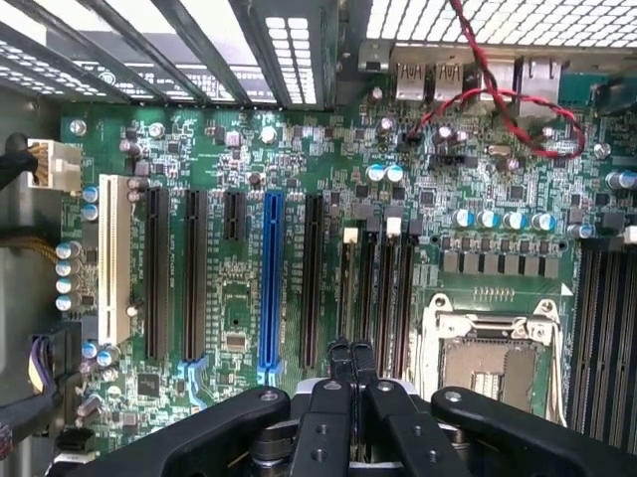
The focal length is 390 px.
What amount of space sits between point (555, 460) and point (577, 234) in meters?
0.151

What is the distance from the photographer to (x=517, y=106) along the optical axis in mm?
170

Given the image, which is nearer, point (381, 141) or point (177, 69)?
point (177, 69)

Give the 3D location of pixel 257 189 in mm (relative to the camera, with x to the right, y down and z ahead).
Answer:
(-31, -28, 203)

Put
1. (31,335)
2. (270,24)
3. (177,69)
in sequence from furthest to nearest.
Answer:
(31,335) > (177,69) > (270,24)

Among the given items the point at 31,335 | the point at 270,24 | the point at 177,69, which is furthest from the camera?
the point at 31,335

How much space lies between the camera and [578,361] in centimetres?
20.0

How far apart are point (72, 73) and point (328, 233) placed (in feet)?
0.434

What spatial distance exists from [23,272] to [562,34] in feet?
0.853

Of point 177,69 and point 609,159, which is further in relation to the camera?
point 609,159

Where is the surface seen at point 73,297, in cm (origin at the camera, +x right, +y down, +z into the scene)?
(-13.0, 2.9, 20.6)

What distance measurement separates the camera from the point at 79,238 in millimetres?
206

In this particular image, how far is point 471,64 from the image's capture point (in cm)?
17.6

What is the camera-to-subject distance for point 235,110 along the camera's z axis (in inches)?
7.88

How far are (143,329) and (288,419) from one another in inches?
5.16

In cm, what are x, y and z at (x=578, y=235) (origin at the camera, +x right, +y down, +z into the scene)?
(13.1, -0.4, 19.5)

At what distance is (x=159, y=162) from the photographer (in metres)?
0.203

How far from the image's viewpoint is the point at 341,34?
0.155m

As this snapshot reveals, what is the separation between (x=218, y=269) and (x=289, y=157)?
0.069m

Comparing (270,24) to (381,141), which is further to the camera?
(381,141)

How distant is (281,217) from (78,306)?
12.1 cm

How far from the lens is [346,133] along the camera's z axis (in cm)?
20.0

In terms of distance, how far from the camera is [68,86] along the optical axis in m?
0.176
